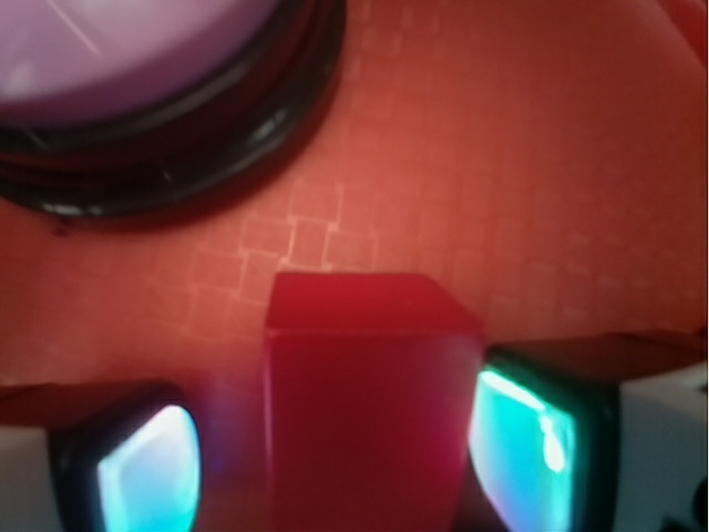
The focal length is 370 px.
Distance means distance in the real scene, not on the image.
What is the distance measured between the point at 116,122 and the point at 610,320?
101 millimetres

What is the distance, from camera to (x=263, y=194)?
0.074 meters

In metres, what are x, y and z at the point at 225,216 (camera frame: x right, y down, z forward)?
(-0.022, -0.011, 0.073)

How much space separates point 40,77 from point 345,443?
0.216ft

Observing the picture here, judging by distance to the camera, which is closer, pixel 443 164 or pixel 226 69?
pixel 226 69

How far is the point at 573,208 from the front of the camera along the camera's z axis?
0.079m

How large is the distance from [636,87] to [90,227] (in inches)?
5.26

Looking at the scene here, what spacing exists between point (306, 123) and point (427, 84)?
2.9cm

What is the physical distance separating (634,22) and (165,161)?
12.7 cm

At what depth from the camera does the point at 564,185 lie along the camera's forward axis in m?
0.080

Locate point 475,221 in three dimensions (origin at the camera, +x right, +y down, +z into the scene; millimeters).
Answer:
(29, -11, 77)

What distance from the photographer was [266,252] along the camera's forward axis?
7.2cm

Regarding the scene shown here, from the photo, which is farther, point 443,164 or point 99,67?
point 443,164

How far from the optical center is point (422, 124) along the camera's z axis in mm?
79

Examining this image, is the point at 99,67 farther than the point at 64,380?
No

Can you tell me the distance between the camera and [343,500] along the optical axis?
53mm

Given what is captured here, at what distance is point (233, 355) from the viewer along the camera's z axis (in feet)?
0.227

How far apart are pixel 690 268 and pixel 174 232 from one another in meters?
0.118

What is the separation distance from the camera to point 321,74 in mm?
69

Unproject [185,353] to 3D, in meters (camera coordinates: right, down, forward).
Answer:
(-0.029, 0.016, 0.069)

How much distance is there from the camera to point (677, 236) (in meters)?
0.081
